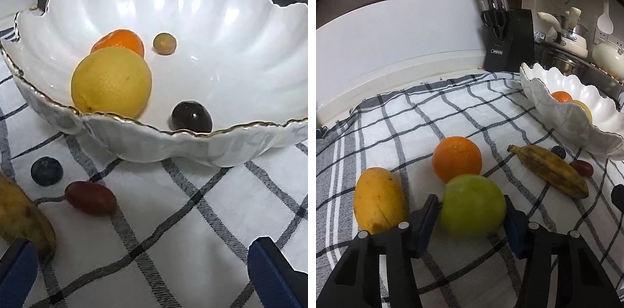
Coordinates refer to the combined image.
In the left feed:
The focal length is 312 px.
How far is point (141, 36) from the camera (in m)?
0.323
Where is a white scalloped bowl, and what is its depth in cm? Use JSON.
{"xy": [187, 90], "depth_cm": 26.4}
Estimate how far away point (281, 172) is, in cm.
20.4
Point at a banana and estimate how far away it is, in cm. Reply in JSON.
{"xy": [9, 205], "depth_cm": 16.1}
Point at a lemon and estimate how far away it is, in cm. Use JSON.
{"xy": [111, 81], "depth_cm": 19.1}
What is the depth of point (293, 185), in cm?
19.6
